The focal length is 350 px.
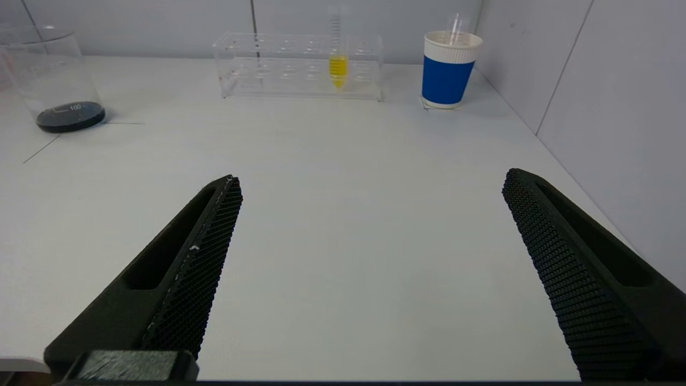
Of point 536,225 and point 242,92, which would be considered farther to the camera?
point 242,92

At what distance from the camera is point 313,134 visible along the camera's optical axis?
0.432 meters

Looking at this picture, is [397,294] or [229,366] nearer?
[229,366]

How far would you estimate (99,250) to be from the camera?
27.7 cm

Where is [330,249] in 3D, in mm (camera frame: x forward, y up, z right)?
(284, -42, -13)

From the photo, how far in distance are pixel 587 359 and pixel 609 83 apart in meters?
0.344

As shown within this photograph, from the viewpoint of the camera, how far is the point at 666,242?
0.266 m

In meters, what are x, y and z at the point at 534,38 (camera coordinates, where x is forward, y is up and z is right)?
(0.456, 0.209, 0.248)

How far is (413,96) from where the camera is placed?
0.536 metres

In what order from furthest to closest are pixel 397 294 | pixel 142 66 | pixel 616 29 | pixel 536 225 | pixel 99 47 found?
pixel 99 47 → pixel 142 66 → pixel 616 29 → pixel 397 294 → pixel 536 225

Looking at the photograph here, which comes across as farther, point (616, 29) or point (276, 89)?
point (276, 89)

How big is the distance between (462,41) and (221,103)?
351mm

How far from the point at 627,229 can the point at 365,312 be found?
9.74 inches

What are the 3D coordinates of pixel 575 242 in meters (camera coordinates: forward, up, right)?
(0.086, -0.011, 0.057)

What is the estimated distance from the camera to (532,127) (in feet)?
1.498

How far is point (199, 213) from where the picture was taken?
0.104 meters

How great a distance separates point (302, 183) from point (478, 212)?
0.173 m

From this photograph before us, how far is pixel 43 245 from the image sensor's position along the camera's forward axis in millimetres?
278

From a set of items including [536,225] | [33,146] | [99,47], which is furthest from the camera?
[99,47]

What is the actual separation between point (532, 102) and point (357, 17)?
34.2 centimetres

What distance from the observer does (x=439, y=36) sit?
0.493 meters

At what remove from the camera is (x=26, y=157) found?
37.7 cm

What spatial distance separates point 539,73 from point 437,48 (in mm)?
133
